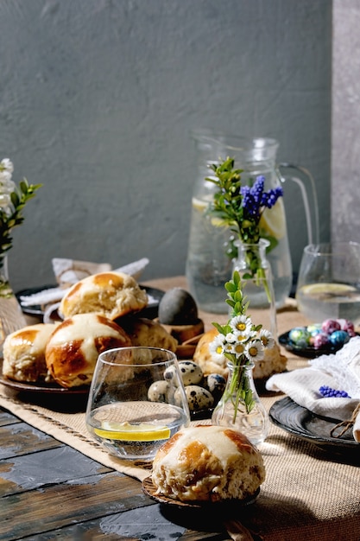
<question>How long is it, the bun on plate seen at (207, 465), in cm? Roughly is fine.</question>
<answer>10cm</answer>
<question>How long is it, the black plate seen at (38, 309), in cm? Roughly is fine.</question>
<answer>18cm</answer>
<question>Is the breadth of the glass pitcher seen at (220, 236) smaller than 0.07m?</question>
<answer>no</answer>
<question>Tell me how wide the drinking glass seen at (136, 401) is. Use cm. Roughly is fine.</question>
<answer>10cm</answer>
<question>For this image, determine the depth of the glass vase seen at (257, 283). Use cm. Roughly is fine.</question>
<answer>151cm</answer>
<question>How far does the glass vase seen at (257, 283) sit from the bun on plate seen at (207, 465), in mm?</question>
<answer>420mm</answer>
